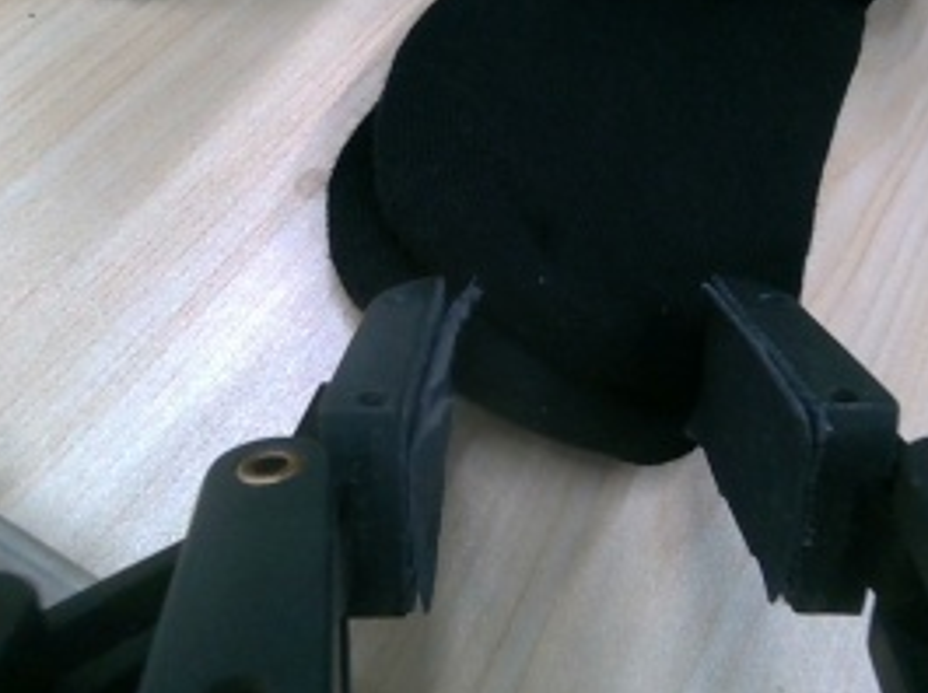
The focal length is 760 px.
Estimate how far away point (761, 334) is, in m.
0.082
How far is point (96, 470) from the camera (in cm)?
10.4
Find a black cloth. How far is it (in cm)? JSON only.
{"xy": [579, 166], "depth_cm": 11.9}
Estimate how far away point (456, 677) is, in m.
0.101
